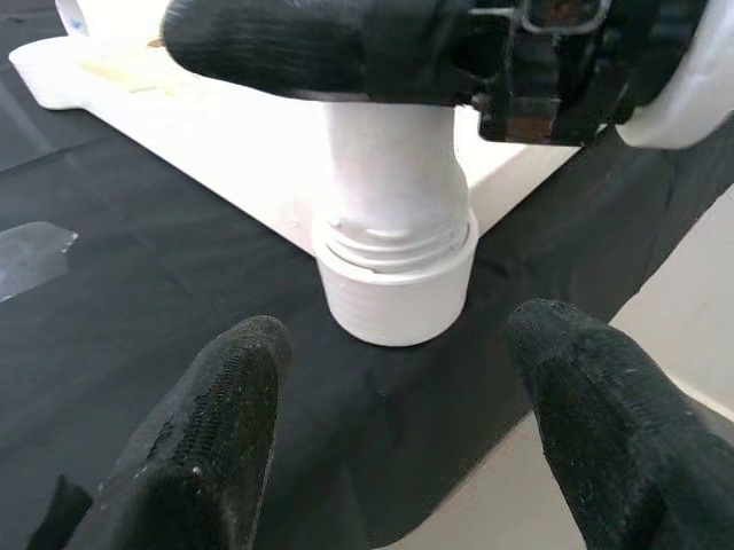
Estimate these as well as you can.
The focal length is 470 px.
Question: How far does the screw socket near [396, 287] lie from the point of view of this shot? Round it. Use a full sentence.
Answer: The distance from the camera to the screw socket near [396, 287] is 6 in.

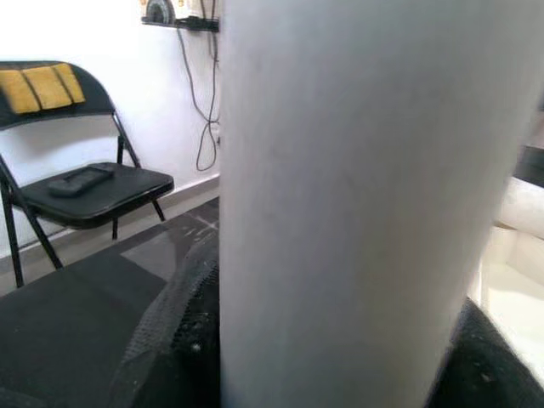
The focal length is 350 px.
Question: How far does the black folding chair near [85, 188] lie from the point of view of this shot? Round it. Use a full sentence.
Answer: The distance from the camera to the black folding chair near [85, 188] is 39 in.

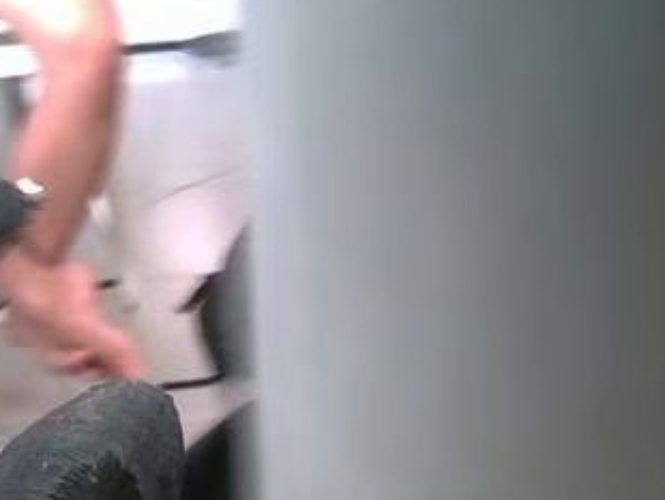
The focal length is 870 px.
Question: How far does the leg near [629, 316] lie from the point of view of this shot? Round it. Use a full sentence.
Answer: The distance from the camera to the leg near [629, 316] is 2 in.

